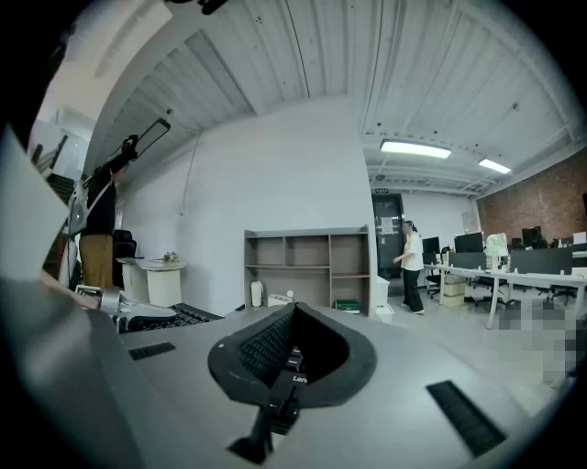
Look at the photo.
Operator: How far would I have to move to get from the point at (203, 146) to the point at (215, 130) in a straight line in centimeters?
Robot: ~29 centimeters
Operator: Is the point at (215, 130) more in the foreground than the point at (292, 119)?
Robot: Nope
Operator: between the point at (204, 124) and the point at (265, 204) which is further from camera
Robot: The point at (204, 124) is more distant.
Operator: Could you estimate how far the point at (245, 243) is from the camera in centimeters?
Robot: 102 centimeters.
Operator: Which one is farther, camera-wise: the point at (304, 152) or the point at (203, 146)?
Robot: The point at (203, 146), I'd say.
